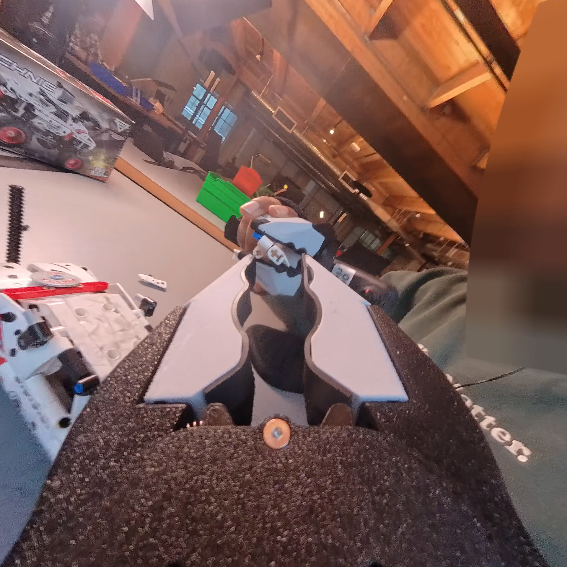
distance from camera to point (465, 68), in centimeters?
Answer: 285 centimeters
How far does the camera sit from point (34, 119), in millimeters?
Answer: 371 millimeters
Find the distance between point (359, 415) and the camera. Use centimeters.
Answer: 6 centimeters
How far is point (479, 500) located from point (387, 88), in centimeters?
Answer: 444 centimeters
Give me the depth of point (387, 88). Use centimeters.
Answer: 327 centimeters
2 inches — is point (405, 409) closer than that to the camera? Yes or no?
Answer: no
